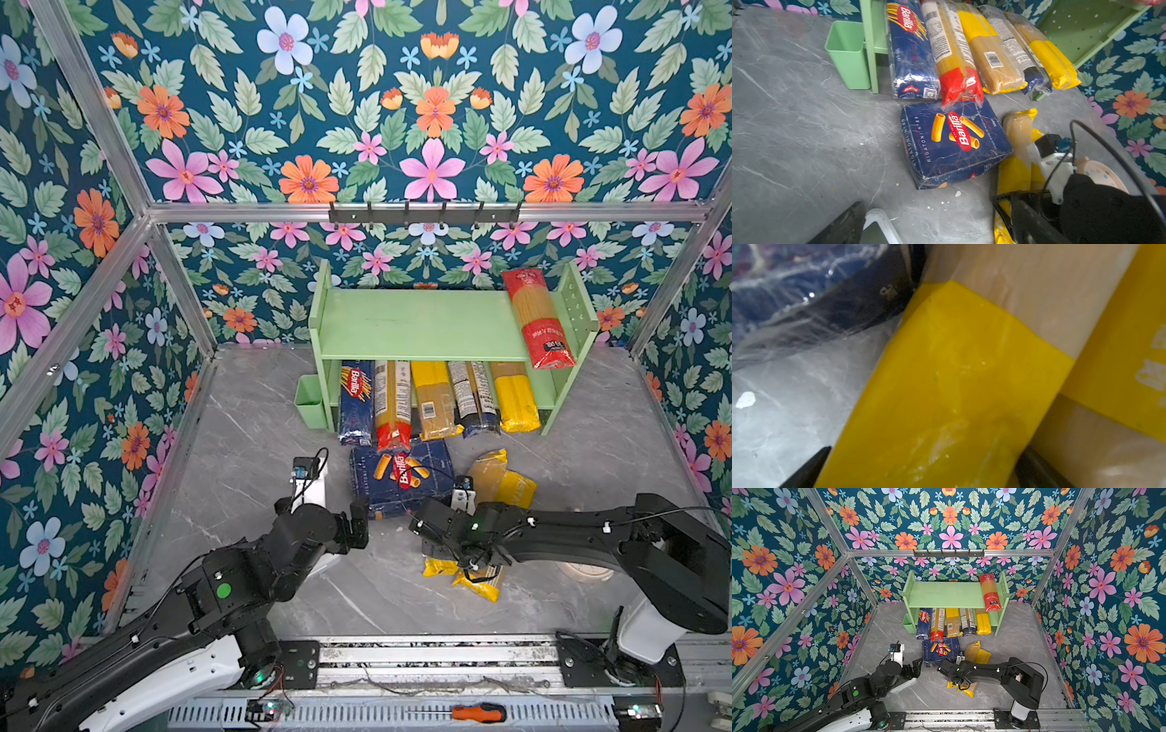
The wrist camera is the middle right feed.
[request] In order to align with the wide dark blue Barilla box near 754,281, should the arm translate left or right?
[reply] left
